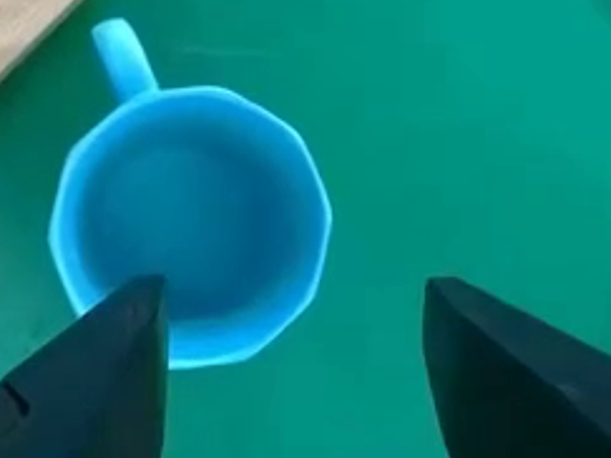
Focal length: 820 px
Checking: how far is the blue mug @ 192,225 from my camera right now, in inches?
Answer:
Approximately 13.6 inches.
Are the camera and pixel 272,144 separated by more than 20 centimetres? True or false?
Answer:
true
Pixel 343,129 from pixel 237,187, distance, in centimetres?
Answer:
5.8 centimetres or so.
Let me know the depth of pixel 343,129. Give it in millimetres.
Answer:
Its depth is about 369 millimetres.
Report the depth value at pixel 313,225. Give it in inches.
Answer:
About 10.8 inches.
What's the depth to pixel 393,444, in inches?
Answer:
It's roughly 14.8 inches from the lens.
